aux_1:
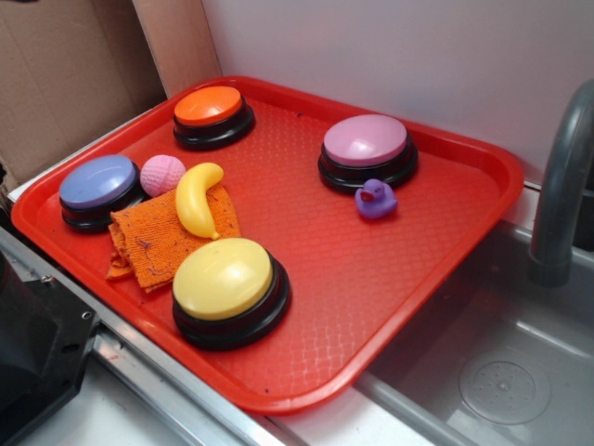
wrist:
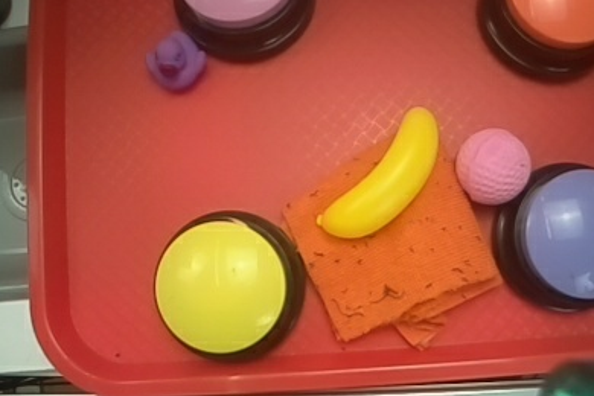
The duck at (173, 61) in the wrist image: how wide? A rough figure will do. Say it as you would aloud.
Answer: three centimetres
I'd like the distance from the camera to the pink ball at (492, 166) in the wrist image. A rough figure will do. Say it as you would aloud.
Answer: twenty-seven centimetres
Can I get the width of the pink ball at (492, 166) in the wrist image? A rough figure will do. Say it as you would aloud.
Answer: four centimetres
